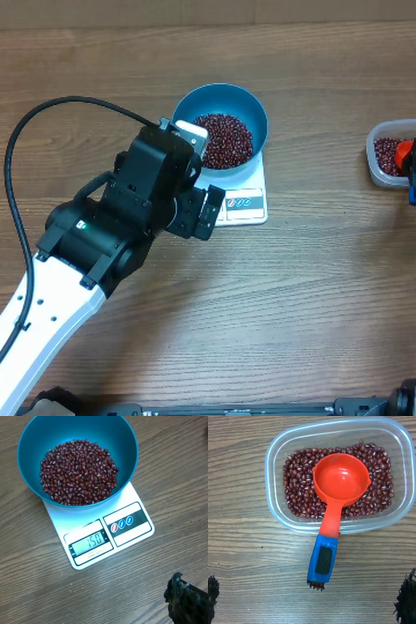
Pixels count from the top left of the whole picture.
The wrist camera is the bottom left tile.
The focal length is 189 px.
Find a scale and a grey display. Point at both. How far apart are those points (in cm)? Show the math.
Scale: pixel (67, 524), depth ≈ 31.6 cm
Grey display: pixel (90, 541), depth ≈ 31.2 cm
Gap across the image ≈ 4.8 cm
Depth gap = 31.6 − 31.2 = 0.4 cm
Straight-line distance = √(gap across the image² + depth gap²) = √(4.8² + 0.4²) = 4.8 cm
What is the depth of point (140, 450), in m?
0.369
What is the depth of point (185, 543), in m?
0.322
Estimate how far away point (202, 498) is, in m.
0.341
